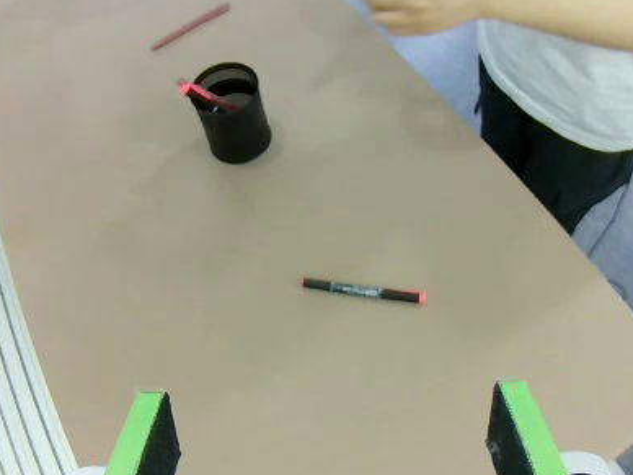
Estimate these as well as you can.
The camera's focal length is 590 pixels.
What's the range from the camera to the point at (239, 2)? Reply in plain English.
Measured from the camera, the point at (239, 2) is 88.3 cm away.
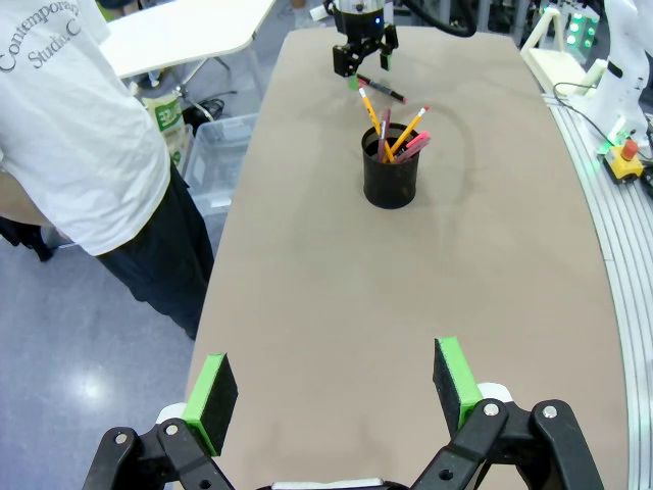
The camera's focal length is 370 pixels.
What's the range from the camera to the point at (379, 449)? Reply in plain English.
Measured from the camera, the point at (379, 449) is 38.8 cm away.
